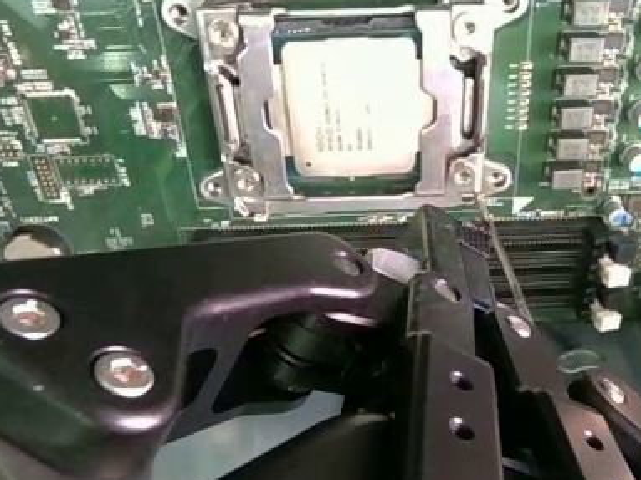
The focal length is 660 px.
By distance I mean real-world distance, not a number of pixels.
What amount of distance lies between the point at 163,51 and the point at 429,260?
0.11m

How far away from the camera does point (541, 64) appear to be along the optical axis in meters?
0.20

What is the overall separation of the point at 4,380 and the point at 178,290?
0.084 feet

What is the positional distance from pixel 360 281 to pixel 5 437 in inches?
2.30

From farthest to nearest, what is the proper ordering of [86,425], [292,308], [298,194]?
[298,194] > [292,308] > [86,425]

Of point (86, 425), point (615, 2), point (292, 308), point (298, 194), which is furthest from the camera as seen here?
point (298, 194)

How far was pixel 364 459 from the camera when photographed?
0.08 metres

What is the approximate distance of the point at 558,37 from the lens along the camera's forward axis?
191mm

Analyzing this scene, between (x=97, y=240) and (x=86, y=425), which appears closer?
(x=86, y=425)

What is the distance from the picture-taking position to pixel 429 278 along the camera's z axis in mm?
122

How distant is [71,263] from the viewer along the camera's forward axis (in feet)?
0.28

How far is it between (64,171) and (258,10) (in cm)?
8.7

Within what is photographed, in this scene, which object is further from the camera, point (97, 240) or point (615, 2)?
point (97, 240)

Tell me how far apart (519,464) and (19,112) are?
0.19 m

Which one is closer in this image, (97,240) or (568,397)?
(568,397)

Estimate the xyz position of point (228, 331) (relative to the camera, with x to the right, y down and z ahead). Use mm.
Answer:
(-13, 13, 94)

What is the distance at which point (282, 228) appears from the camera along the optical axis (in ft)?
0.77

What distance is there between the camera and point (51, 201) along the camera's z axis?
0.23 metres

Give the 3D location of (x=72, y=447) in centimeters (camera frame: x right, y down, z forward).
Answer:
(-2.4, 2.1, 6.7)

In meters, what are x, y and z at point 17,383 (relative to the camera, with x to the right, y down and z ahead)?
(-0.029, 0.014, 0.067)

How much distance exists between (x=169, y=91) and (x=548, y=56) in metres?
0.11

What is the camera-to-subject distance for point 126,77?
0.685 ft

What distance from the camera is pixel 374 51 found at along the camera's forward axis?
0.19 metres
